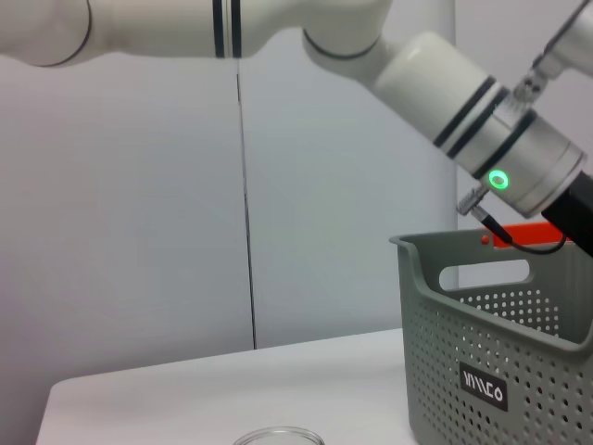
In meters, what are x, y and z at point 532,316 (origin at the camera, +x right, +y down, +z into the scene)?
(0.254, 0.102, 0.624)

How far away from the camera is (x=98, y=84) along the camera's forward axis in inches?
31.81

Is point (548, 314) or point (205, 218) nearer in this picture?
point (548, 314)

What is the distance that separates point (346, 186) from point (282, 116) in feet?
0.51

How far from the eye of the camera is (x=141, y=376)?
764mm

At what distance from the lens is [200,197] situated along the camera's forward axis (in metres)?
0.86

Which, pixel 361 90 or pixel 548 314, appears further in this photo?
pixel 361 90

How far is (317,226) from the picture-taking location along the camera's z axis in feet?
3.00

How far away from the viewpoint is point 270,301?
0.92 metres

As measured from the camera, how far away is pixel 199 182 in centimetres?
86.1

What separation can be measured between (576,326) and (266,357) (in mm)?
407

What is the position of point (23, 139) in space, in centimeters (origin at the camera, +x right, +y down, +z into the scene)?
(-38.9, -11.9, 79.4)

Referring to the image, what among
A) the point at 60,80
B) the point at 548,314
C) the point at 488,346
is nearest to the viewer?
the point at 488,346

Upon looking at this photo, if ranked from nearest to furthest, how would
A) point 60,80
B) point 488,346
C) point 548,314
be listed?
point 488,346
point 548,314
point 60,80

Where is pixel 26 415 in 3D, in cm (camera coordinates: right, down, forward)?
(-40.9, 28.4, 84.1)

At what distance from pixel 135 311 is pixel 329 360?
306 mm

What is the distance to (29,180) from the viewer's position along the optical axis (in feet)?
2.63

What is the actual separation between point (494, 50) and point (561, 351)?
60.3cm

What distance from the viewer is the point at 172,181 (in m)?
0.85

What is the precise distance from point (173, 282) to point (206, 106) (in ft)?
0.90

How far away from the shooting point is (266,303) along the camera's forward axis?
3.006ft

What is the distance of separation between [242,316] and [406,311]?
1.423 ft

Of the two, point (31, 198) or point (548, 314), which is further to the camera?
point (31, 198)
